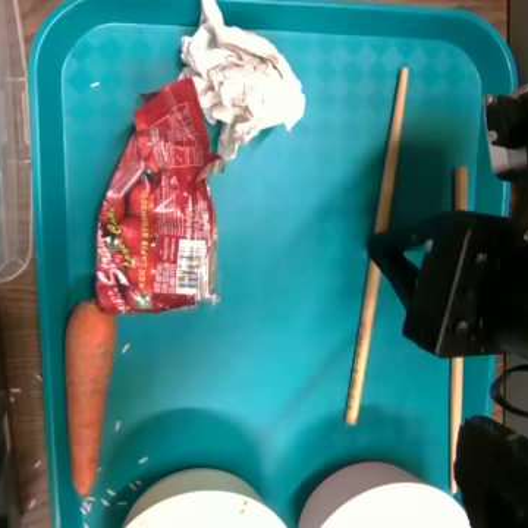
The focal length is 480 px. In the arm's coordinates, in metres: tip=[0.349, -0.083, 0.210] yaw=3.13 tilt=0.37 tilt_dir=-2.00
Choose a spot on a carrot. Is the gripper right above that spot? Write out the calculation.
Carrot: pixel (91, 324)
Where the gripper would land: (179, 282)
Gap right in the image: about -0.052 m
Gap up in the image: about -0.024 m
Image right, in the arm's axes = (cos(yaw), sin(yaw)) = (cos(3.13), sin(3.13)) = (-1.000, 0.012)
Image up, in the arm's axes = (-sin(yaw), cos(yaw)) = (-0.012, -1.000)
Move = gap right * image right + gap up * image up = -0.052 * (-1.000, 0.012) + (-0.024) * (-0.012, -1.000) = (0.052, 0.023) m
Target = tip + move = (0.349, -0.083) + (0.052, 0.023) = (0.401, -0.060) m
Distance to move = sqrt(0.052^2 + 0.023^2) = 0.057 m
Lined up (within 0.02 m)? 0.057 >= 0.02, so no
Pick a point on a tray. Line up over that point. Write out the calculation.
Tray: pixel (228, 389)
Where the gripper would land: (179, 282)
Gap right in the image: about 0.033 m
Gap up in the image: about -0.077 m
Image right, in the arm's axes = (cos(yaw), sin(yaw)) = (cos(3.13), sin(3.13)) = (-1.000, 0.012)
Image up, in the arm's axes = (-sin(yaw), cos(yaw)) = (-0.012, -1.000)
Move = gap right * image right + gap up * image up = 0.033 * (-1.000, 0.012) + (-0.077) * (-0.012, -1.000) = (-0.032, 0.077) m
Target = tip + move = (0.349, -0.083) + (-0.032, 0.077) = (0.317, -0.006) m
Distance to move = sqrt((-0.032)^2 + 0.077^2) = 0.083 m
Lined up before the move (within 0.02 m)? 0.083 >= 0.02, so no
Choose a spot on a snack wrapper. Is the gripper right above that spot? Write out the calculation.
Snack wrapper: pixel (157, 229)
Where the gripper would land: (179, 282)
Gap right in the image: about -0.013 m
Gap up in the image: about 0.032 m
Image right, in the arm's axes = (cos(yaw), sin(yaw)) = (cos(3.13), sin(3.13)) = (-1.000, 0.012)
Image up, in the arm's axes = (-sin(yaw), cos(yaw)) = (-0.012, -1.000)
Move = gap right * image right + gap up * image up = -0.013 * (-1.000, 0.012) + 0.032 * (-0.012, -1.000) = (0.013, -0.032) m
Target = tip + move = (0.349, -0.083) + (0.013, -0.032) = (0.362, -0.115) m
Distance to move = sqrt(0.013^2 + (-0.032)^2) = 0.035 m
Lined up (within 0.02 m)? 0.035 >= 0.02, so no
